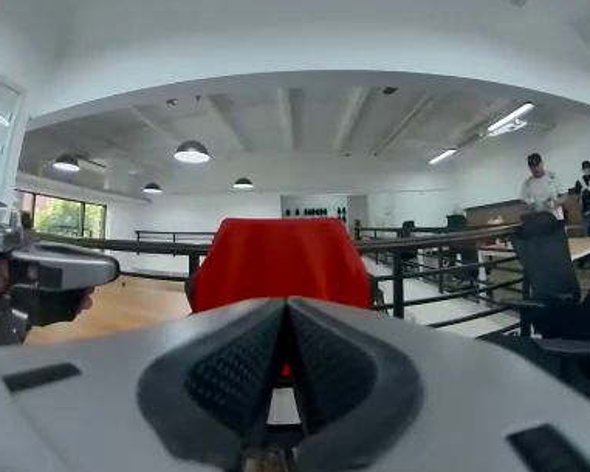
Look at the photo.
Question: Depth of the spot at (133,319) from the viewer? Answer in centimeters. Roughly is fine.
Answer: 81 cm

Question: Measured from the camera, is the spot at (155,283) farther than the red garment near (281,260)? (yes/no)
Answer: Yes

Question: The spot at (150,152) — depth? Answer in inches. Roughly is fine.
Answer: 233 in

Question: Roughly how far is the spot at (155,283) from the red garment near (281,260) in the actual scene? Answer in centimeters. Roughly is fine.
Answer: 119 cm

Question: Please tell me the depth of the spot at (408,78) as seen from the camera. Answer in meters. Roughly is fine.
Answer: 1.48 m

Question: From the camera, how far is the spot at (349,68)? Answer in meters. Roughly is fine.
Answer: 1.42 m

